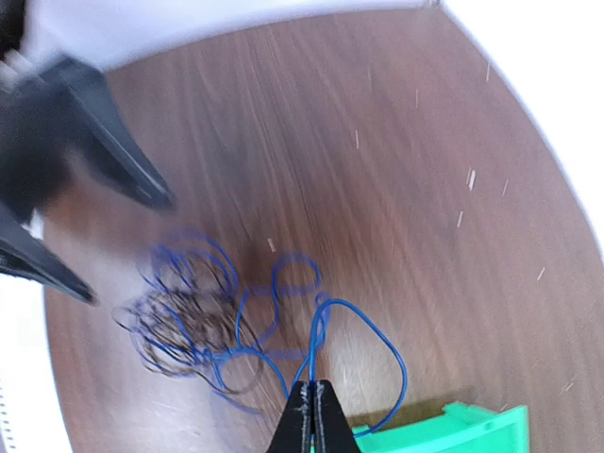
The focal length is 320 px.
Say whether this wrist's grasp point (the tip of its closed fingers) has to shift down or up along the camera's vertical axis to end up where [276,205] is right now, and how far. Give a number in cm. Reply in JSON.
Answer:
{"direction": "up", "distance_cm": 7.5}

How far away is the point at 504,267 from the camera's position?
1.005 ft

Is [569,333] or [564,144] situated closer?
[569,333]

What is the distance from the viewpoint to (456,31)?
17.80 inches

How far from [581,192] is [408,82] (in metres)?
0.304

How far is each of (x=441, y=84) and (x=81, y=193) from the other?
1.662 ft

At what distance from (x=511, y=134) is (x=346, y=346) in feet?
1.166

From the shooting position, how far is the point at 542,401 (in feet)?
0.823

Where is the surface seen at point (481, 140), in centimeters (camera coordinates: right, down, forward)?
(22.8, -11.0, 36.5)

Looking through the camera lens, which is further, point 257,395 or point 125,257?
point 125,257

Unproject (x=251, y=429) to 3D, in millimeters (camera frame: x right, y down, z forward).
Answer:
(-51, 190, 252)

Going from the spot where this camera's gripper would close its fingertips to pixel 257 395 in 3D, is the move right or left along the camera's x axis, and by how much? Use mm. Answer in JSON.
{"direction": "left", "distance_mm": 47}

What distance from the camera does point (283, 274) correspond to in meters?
0.305

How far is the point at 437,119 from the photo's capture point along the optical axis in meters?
0.375

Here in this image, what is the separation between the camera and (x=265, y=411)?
0.848 ft

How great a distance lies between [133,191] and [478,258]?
0.322m

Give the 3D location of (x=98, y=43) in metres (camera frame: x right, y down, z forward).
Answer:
(-0.357, -0.310, 0.407)

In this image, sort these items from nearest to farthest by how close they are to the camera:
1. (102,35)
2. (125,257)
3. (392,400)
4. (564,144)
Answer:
(392,400)
(125,257)
(564,144)
(102,35)

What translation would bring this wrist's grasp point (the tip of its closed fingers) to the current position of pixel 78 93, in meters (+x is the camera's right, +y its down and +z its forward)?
(-0.108, -0.115, 0.022)

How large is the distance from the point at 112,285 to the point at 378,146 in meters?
0.336

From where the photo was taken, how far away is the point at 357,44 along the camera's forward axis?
16.69 inches

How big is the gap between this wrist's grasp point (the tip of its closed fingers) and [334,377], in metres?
0.199

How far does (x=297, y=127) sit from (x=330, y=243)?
0.145 metres

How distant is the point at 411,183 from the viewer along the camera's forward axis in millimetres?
341

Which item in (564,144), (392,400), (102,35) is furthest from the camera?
(102,35)

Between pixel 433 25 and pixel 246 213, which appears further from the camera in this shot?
pixel 433 25

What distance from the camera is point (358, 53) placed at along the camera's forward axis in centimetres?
41.6
